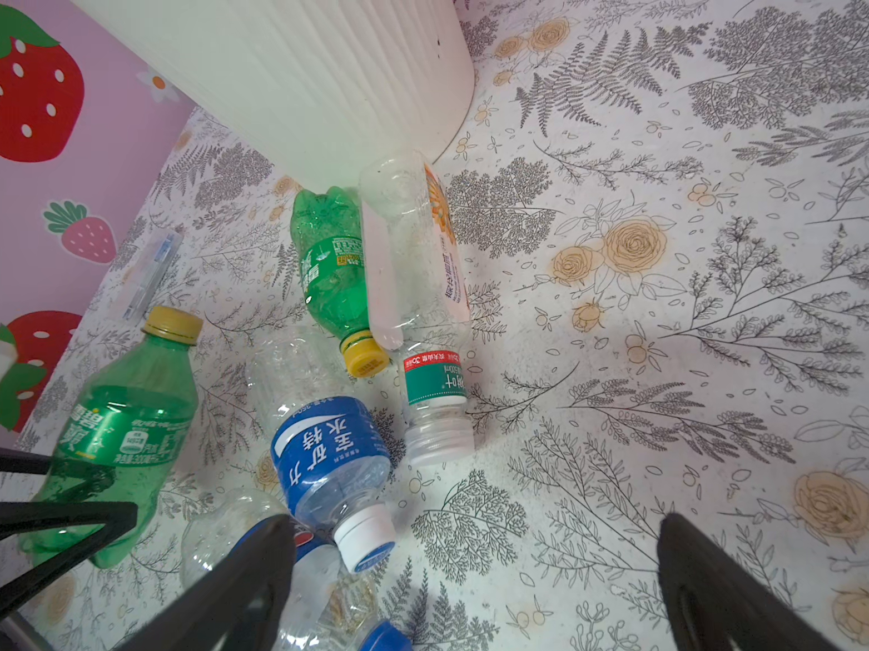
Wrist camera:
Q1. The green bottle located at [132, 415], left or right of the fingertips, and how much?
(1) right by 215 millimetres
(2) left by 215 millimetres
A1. (2) left by 215 millimetres

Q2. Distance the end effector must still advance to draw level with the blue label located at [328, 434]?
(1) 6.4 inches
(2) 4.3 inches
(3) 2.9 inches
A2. (2) 4.3 inches

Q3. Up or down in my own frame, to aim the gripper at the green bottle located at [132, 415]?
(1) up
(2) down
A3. (2) down

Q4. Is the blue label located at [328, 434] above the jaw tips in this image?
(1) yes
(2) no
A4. (1) yes

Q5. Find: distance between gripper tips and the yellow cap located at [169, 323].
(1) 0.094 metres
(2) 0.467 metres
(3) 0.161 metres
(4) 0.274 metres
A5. (4) 0.274 metres

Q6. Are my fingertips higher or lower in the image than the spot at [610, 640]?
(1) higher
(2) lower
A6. (1) higher

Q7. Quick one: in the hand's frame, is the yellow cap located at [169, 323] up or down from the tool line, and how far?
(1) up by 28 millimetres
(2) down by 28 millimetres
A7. (2) down by 28 millimetres

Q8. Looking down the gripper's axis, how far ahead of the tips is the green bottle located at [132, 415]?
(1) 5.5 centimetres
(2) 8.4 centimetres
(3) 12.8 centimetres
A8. (3) 12.8 centimetres

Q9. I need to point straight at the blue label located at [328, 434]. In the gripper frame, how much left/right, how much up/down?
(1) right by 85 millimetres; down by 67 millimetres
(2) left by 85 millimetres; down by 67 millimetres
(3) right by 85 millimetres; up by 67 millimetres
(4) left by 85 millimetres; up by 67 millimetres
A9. (2) left by 85 millimetres; down by 67 millimetres

